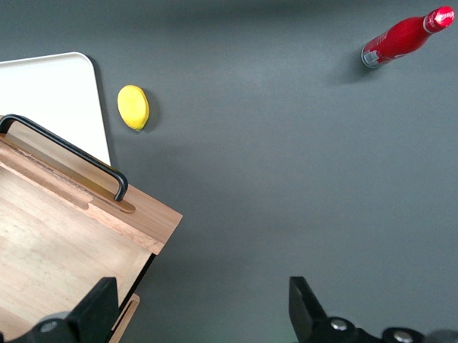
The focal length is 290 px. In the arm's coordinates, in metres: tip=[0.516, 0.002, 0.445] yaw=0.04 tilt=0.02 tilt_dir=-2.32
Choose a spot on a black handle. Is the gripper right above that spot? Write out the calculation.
Black handle: at (4, 125)
Where the gripper would land: (218, 175)
Gap right in the image ≈ -0.226 m
Gap up in the image ≈ 0.096 m
Image right, in the arm's axes = (cos(yaw), sin(yaw)) = (cos(0.04), sin(0.04)) = (0.999, 0.040)
Image up, in the arm's axes = (-sin(yaw), cos(yaw)) = (-0.040, 0.999)
Move = gap right × image right + gap up × image up = -0.226 × (0.999, 0.040) + 0.096 × (-0.040, 0.999) = (-0.230, 0.087) m
New position = tip + move = (0.516, 0.002) + (-0.230, 0.087) = (0.286, 0.089) m
Distance to move = √((-0.230)² + 0.087²) = 0.246 m
Lined up (within 0.02 m)? 0.246 ≥ 0.02, so no
